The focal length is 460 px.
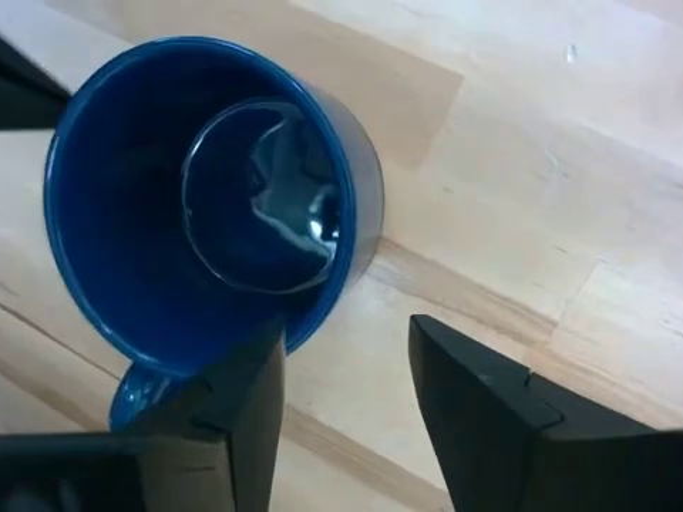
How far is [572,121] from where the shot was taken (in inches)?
7.47

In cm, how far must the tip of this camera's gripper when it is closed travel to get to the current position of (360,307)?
11.3

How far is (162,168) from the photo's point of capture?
196mm

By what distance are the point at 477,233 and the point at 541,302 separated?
40mm

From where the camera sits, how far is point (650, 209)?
0.622 ft

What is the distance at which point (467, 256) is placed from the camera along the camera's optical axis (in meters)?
0.208

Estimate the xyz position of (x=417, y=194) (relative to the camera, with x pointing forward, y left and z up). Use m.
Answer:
(0.207, -0.033, 0.027)

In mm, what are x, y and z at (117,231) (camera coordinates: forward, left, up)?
(174, 87, 10)

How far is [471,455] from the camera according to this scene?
0.252ft

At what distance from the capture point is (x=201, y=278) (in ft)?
0.690

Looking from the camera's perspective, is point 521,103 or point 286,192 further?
point 286,192

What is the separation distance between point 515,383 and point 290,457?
0.657 ft

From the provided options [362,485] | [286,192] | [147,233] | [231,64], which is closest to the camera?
[231,64]

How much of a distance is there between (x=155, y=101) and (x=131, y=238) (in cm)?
5.4

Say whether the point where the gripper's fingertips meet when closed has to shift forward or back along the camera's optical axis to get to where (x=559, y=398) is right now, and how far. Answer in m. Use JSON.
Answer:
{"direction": "back", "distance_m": 0.042}

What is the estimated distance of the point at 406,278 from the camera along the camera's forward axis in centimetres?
21.5

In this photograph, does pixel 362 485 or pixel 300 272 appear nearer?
pixel 300 272

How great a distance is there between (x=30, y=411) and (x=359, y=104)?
10.75 inches

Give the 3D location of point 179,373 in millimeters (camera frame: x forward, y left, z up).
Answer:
(151, 54, -39)

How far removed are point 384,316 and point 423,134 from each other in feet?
0.277

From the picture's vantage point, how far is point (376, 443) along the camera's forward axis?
0.763 ft

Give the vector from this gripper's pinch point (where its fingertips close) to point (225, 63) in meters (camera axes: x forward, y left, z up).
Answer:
(0.034, 0.041, 0.079)

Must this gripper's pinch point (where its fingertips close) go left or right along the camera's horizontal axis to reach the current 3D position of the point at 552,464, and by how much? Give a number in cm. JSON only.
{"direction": "right", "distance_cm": 2.1}

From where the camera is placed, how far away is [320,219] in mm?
214

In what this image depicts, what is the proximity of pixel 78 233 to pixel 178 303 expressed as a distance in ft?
0.157

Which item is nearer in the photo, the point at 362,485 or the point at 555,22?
the point at 555,22

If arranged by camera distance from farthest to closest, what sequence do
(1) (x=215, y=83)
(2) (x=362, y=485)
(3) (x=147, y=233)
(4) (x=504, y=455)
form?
1. (2) (x=362, y=485)
2. (3) (x=147, y=233)
3. (1) (x=215, y=83)
4. (4) (x=504, y=455)
